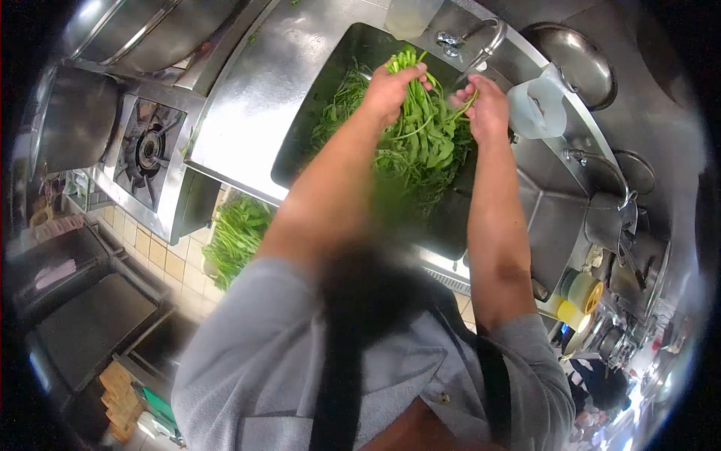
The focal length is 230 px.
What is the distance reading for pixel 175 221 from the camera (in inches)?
19.81

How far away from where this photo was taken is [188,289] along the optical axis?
4.182ft

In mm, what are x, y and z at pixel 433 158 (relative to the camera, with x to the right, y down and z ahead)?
(157, -146, 465)

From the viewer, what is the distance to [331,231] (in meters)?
0.285

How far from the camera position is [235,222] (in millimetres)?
627

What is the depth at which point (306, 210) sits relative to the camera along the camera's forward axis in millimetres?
297

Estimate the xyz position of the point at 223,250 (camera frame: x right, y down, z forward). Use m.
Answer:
(-0.428, 0.074, 0.627)

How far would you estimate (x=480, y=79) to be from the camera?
0.305m

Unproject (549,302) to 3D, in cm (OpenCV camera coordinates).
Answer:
(71.2, 28.8, 61.9)

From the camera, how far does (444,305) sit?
0.295 meters

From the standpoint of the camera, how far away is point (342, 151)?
315 mm

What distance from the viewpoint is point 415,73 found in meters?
0.298
